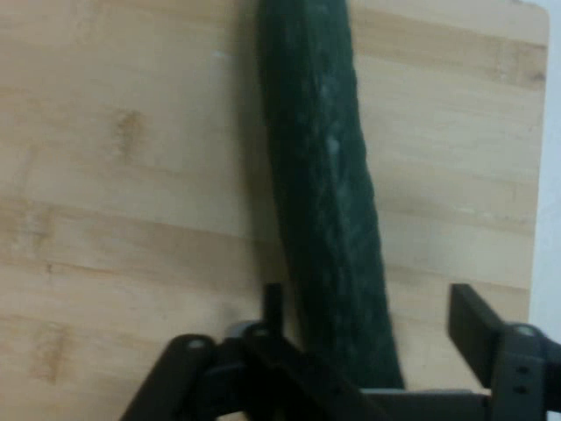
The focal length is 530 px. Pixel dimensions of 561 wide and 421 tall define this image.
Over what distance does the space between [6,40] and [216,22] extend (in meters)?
0.09

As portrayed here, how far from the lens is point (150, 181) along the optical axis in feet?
0.72

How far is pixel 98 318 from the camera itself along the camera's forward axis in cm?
21.0

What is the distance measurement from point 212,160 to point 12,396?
11.9cm

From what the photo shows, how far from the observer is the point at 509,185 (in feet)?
0.75

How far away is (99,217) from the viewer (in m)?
0.21

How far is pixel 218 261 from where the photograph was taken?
21.6 centimetres

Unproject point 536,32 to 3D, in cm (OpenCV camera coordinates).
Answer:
(11.4, -8.0, 24.0)

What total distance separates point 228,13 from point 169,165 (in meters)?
0.07

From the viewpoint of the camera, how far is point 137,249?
0.21 metres

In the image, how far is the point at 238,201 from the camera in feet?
0.72

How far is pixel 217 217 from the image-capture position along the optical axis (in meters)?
0.22

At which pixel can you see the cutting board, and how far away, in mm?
(131, 174), 219 mm

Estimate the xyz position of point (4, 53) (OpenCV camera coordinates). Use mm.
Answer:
(-115, -65, 222)

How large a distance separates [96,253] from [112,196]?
23 mm

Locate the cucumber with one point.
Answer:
(330,193)
